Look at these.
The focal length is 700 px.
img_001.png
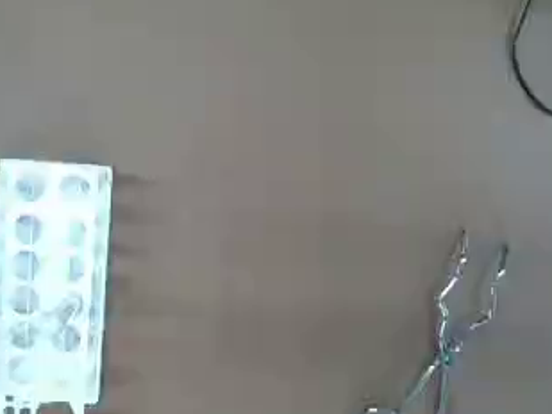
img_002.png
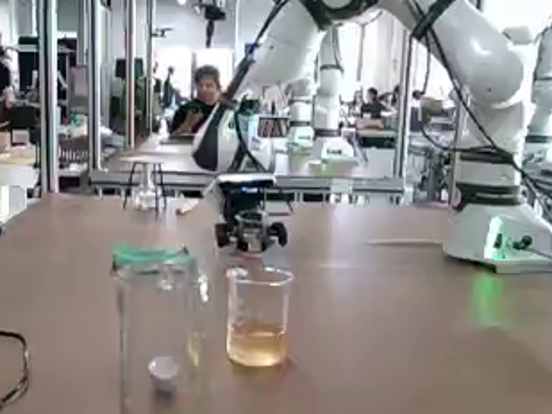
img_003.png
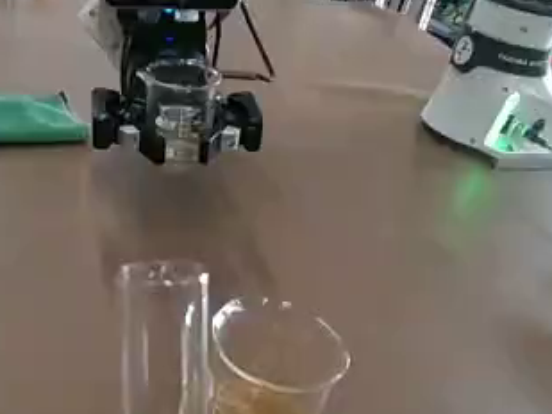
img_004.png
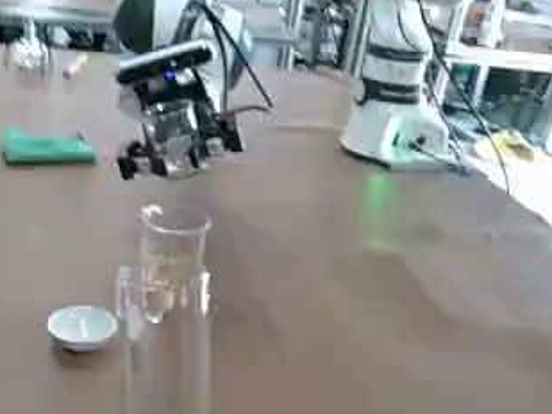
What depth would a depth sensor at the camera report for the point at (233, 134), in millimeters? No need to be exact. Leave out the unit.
864
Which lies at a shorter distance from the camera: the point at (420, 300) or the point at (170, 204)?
point at (420, 300)
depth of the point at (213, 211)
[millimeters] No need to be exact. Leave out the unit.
1020
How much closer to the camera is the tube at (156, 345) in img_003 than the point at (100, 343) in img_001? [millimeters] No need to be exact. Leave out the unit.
483
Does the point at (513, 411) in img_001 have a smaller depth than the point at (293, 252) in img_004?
yep
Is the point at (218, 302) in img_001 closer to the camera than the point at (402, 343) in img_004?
yep
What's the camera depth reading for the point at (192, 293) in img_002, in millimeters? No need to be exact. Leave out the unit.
145
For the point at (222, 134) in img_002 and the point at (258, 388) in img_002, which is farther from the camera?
point at (222, 134) in img_002
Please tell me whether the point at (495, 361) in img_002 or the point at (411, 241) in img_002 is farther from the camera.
point at (411, 241) in img_002
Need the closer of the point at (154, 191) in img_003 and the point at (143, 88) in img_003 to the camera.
point at (143, 88) in img_003
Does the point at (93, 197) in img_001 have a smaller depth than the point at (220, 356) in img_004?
yep
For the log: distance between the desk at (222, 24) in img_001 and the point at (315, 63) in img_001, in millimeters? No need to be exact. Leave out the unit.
89
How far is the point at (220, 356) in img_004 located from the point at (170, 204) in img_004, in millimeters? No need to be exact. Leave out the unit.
369
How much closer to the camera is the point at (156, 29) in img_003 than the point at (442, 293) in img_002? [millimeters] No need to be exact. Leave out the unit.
513
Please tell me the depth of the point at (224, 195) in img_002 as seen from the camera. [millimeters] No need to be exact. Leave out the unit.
1314
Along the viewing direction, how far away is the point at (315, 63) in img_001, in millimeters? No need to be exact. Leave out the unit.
629
